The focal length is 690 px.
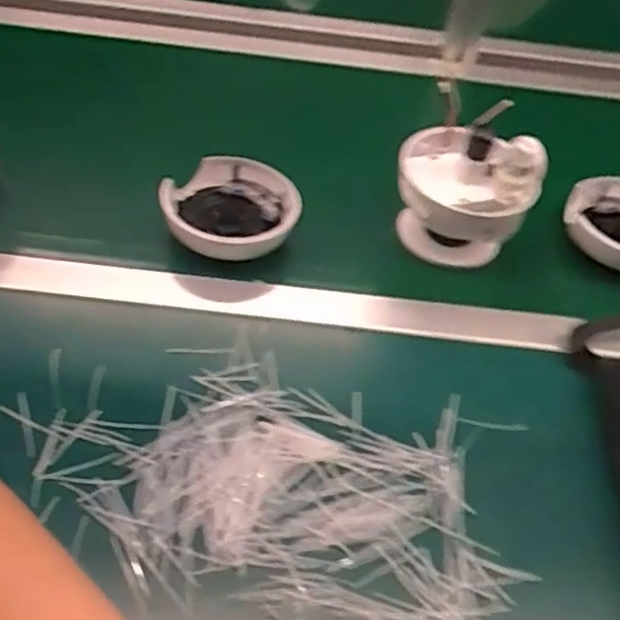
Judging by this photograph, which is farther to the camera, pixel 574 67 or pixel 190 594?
pixel 574 67

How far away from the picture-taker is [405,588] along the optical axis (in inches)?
16.72

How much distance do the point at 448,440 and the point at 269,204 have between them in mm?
273

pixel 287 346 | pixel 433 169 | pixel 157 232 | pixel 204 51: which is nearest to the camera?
pixel 287 346

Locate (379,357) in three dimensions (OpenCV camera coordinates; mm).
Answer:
(56, 39, 561)

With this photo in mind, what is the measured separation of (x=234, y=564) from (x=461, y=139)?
442 millimetres

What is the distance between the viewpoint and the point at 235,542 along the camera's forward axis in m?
0.43

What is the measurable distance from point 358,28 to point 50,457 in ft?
2.35

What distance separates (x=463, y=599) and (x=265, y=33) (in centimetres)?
75.0

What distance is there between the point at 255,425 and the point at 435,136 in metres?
0.33

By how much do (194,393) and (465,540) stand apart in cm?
21.7

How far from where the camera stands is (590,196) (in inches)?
28.19

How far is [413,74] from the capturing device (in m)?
0.92

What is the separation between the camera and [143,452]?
46.5 cm

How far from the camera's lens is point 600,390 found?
0.56 m

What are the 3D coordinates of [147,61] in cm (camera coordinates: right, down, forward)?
(-20.9, -31.7, 90.3)

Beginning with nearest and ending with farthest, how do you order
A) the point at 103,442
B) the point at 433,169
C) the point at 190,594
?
the point at 190,594, the point at 103,442, the point at 433,169

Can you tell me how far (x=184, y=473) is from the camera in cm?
45.9

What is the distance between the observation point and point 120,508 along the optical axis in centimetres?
44.0

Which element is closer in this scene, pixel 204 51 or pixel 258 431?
pixel 258 431

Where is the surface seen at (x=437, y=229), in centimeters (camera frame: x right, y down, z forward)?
(11.4, -7.1, 63.6)

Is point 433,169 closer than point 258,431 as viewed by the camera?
No

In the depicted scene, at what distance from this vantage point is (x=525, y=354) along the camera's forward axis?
0.58 m
